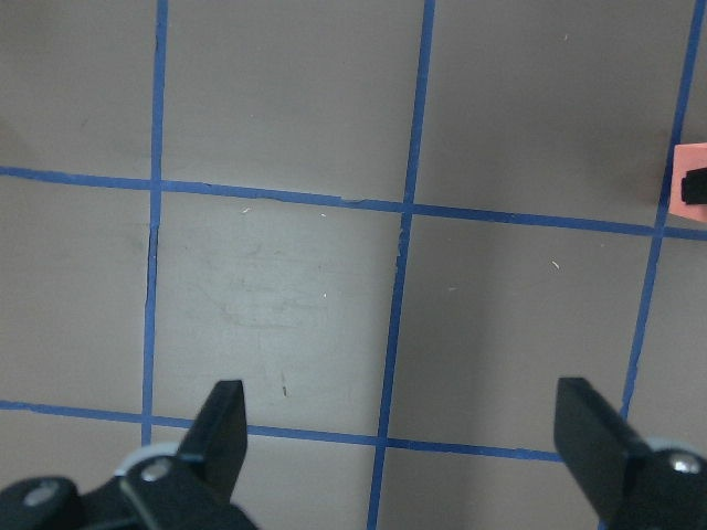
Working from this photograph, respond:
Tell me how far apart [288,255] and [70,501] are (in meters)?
0.408

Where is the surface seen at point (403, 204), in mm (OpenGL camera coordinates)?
(39, 55, -490)

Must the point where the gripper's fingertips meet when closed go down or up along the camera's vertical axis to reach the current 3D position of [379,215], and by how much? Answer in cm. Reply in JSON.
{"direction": "up", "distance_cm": 8.4}

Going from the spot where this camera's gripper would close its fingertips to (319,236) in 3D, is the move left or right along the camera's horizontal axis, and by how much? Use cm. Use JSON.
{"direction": "left", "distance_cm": 5.2}

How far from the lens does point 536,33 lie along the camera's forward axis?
0.466 metres

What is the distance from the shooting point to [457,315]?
1.658 feet

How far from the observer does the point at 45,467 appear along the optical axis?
533 mm

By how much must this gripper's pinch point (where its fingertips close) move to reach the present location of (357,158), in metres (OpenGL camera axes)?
(-0.016, 0.137, -0.325)

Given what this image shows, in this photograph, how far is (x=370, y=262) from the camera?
49.8 centimetres

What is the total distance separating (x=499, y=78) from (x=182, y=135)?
0.297 metres

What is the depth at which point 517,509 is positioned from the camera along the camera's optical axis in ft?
1.758

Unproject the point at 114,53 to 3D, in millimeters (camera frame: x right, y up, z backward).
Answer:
(-227, 192, -471)

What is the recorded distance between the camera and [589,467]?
12.2 cm

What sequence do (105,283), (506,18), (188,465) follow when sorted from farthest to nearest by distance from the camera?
(105,283) > (506,18) > (188,465)

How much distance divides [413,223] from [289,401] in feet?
0.710

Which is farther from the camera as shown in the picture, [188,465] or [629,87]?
[629,87]

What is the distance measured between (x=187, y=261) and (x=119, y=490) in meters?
0.426

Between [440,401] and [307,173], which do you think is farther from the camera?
[440,401]

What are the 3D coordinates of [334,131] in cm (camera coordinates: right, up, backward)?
(-2.6, 12.2, -48.0)

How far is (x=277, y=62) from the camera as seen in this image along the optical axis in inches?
18.56

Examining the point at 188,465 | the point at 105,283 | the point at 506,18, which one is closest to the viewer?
the point at 188,465

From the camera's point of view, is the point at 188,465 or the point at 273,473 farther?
the point at 273,473

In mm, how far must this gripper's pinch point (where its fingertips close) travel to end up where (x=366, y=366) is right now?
361

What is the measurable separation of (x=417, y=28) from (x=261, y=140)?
17.5 centimetres

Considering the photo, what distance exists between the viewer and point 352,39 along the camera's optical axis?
0.468 meters

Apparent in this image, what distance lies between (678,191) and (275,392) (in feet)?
1.363

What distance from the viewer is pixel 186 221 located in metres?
0.494
